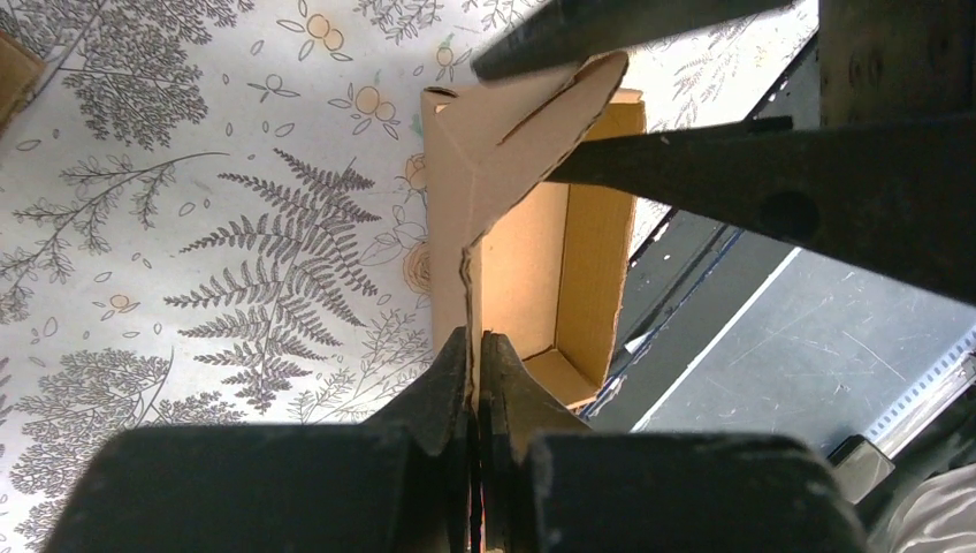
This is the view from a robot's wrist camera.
### Give the straight-line distance between the open tray at pixel (554, 265) and the tool tip. Answer in m. No need to be exact. Digits only.
0.17

